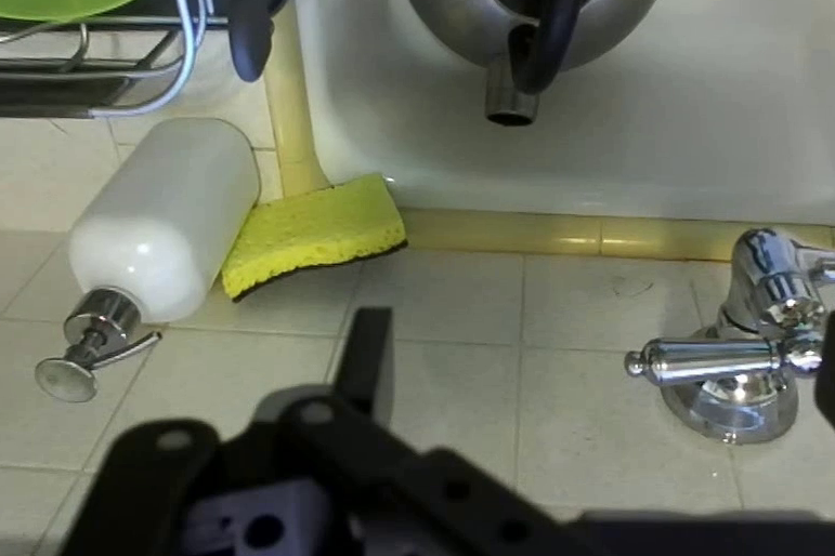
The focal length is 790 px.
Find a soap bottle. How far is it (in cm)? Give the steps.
Position in the image: (151, 239)
Endpoints: (81, 216), (201, 303)
Size in the image = √((201 − 81)² + (303 − 216)²) = 148 px
True size ≈ 7.6 cm
Depth = focal length × true size / size in the image = 790 × 7.6 / 148 = 40.6 cm
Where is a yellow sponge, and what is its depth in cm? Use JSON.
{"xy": [334, 226], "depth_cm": 49.4}
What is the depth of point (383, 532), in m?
0.092
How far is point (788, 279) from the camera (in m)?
0.350
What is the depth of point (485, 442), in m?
0.412
